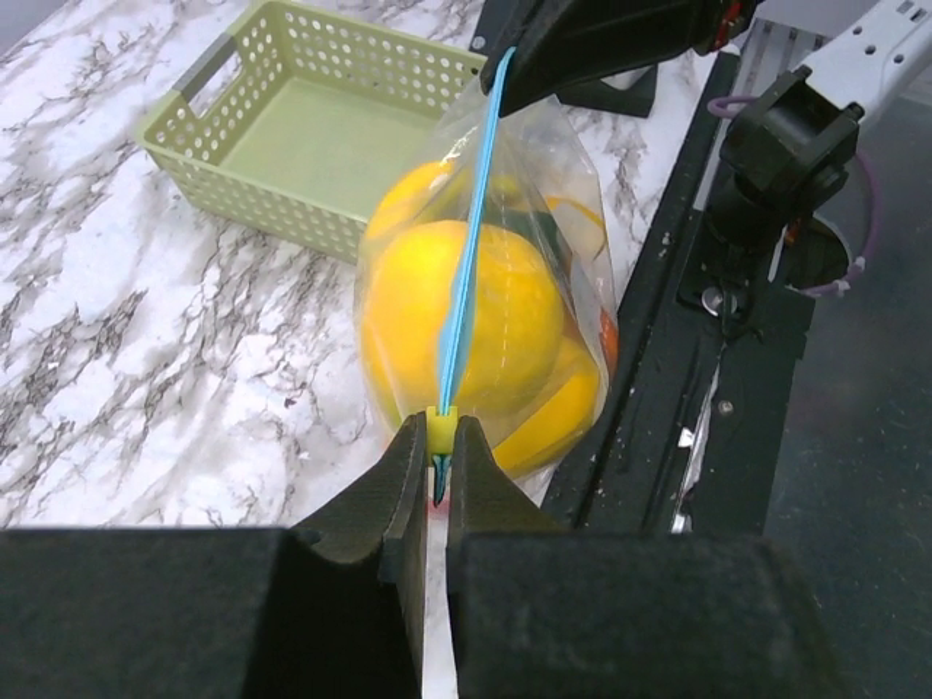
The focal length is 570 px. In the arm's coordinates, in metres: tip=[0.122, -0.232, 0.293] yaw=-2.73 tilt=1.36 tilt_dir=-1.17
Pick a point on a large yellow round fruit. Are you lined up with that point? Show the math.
Large yellow round fruit: at (409, 280)
Spot straight below the gripper: (452, 572)
Gap right in the image ≈ -0.014 m
Gap up in the image ≈ 0.065 m
Image right, in the arm's axes = (cos(yaw), sin(yaw)) = (cos(-2.73), sin(-2.73)) = (-0.916, -0.400)
Image up, in the arm's axes = (-sin(yaw), cos(yaw)) = (0.400, -0.916)
Move = gap right × image right + gap up × image up = -0.014 × (-0.916, -0.400) + 0.065 × (0.400, -0.916) = (0.039, -0.054) m
Goal = tip + move = (0.122, -0.232) + (0.039, -0.054) = (0.161, -0.286) m
Distance to move = √(0.039² + (-0.054)²) = 0.067 m
Lined up (within 0.02 m)? 0.067 ≥ 0.02, so no
